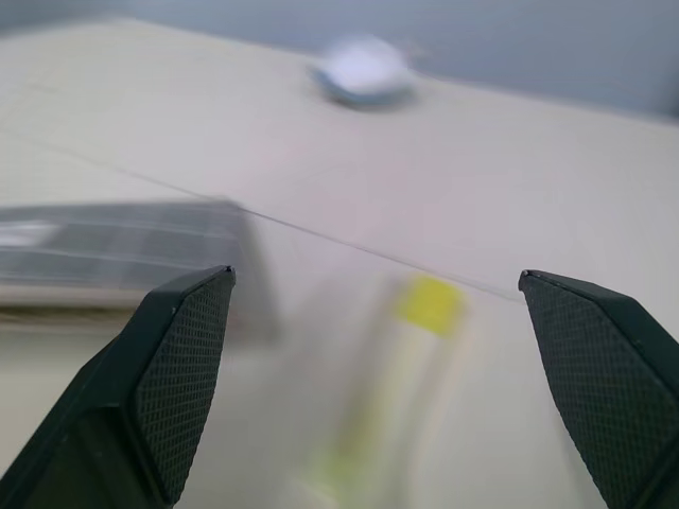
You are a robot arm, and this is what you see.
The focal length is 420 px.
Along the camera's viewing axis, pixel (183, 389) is 2.8 in out.
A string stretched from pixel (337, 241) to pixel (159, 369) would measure 7.5 in.
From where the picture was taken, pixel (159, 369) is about 2.5 in away.
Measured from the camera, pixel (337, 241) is 9.8 in away.
